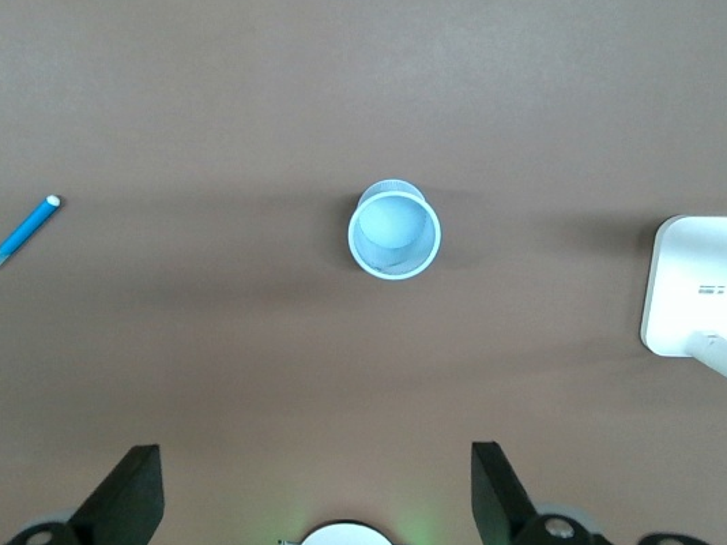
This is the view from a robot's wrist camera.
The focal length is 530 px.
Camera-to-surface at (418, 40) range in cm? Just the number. 55.3
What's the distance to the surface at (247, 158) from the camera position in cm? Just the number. 59.4
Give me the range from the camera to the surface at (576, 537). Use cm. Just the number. 10.3
